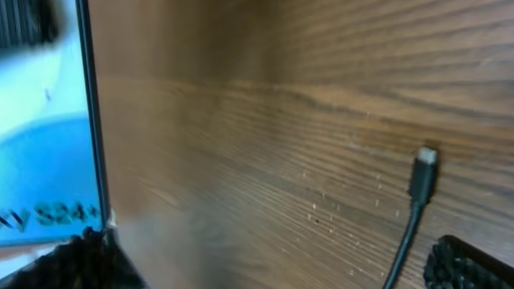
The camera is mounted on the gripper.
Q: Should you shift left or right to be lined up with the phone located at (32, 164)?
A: left
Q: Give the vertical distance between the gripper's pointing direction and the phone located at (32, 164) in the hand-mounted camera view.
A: 0.005m up
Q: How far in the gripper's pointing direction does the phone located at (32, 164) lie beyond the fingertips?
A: 0.040m
